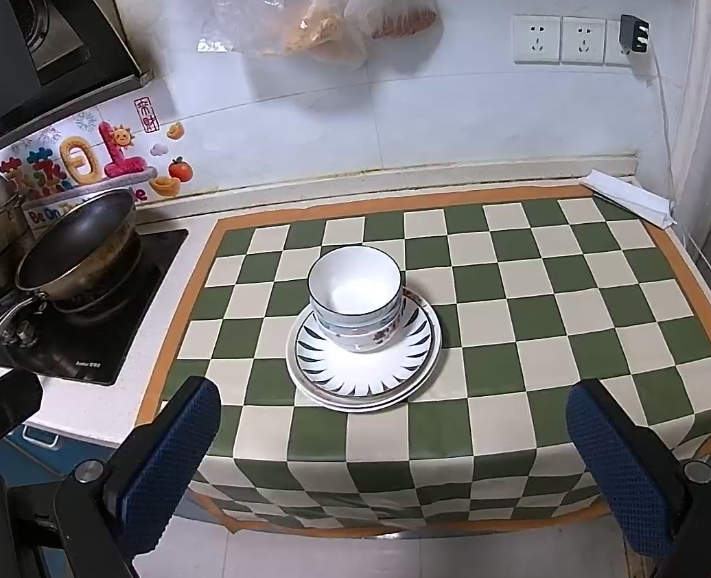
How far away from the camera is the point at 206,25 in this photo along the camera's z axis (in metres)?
0.525

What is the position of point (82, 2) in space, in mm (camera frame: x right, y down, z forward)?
(-444, -431, 449)

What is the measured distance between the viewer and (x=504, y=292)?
0.601 metres

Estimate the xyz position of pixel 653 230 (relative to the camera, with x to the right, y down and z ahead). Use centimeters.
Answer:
(52.5, -9.6, 61.6)

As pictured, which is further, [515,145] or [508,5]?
[515,145]

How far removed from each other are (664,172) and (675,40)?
277mm

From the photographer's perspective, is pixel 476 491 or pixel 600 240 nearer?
pixel 476 491

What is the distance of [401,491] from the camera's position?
1.682 ft

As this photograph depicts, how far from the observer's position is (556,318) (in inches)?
21.67

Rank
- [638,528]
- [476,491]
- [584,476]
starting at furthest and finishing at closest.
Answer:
1. [476,491]
2. [584,476]
3. [638,528]

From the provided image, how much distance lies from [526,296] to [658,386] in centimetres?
23.5

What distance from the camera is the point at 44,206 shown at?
3.130 ft

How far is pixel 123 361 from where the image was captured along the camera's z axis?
2.111ft

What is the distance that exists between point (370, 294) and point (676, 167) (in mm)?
633

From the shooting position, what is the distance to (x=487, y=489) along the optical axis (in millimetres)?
506

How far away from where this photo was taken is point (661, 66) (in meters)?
0.562

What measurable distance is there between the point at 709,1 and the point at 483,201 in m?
0.568

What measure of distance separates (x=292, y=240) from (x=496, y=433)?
1.632 ft

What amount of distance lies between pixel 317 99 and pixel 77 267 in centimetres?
51.6

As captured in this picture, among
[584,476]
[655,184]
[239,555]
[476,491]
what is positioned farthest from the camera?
[239,555]

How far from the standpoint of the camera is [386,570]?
0.973m

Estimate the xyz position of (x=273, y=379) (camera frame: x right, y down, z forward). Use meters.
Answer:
(-0.113, 0.124, 0.573)

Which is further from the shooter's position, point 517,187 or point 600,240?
point 517,187
